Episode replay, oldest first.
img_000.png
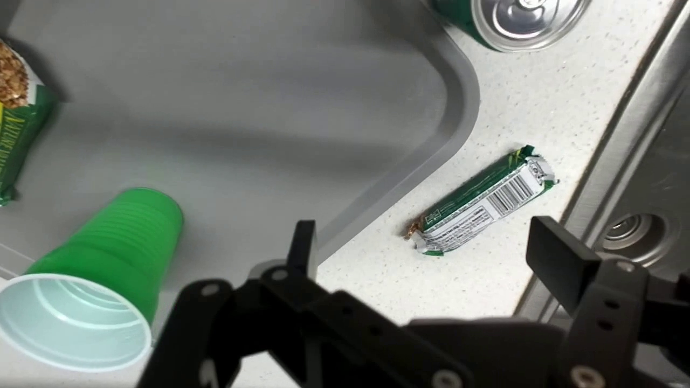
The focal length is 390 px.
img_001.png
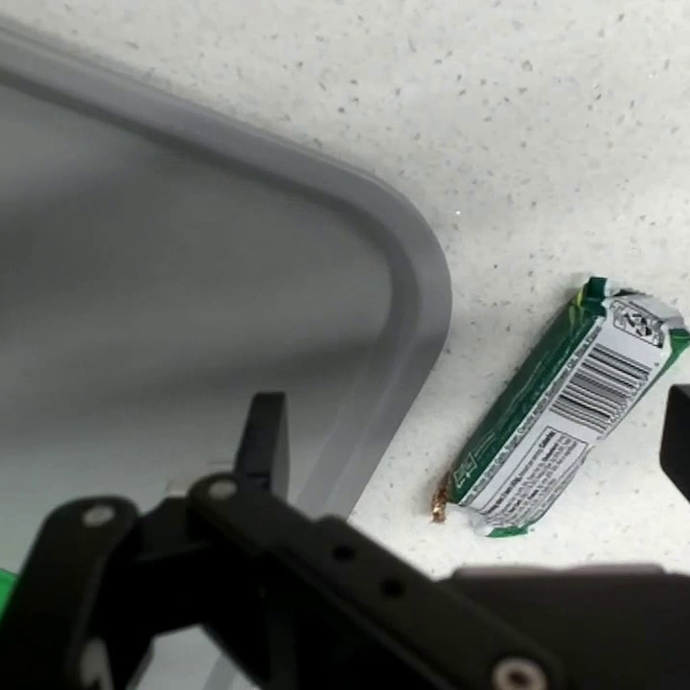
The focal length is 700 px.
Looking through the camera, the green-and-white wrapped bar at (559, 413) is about 26.4 centimeters away.
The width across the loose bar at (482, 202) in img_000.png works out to 4.1 centimeters.
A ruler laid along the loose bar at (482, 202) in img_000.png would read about 13.3 centimeters.
